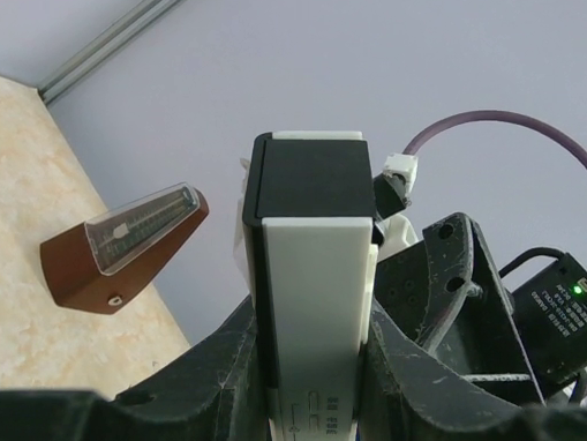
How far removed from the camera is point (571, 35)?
0.755 m

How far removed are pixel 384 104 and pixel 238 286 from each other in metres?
0.390

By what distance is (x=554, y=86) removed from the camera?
76.0cm

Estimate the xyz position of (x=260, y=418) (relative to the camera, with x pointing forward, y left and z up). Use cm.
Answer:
(10.1, 0.7, -4.1)

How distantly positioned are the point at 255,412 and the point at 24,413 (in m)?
0.065

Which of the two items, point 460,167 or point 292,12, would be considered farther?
point 292,12

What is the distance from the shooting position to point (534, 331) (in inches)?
10.37

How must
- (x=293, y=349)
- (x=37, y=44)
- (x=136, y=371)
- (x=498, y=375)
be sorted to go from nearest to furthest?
(x=293, y=349) < (x=498, y=375) < (x=136, y=371) < (x=37, y=44)

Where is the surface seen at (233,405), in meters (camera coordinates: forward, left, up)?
(0.071, 0.009, -0.027)

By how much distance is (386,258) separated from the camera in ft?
0.844

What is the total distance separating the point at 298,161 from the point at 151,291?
0.750 meters

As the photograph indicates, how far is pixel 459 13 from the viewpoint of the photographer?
789 mm

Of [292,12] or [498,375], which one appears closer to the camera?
[498,375]

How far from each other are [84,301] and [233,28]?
1.691 feet

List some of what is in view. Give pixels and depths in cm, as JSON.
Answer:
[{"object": "remote control", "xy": [313, 276], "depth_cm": 9.1}]

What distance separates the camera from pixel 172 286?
2.887 feet

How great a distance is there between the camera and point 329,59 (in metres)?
0.830

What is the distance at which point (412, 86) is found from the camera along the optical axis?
80.3 centimetres
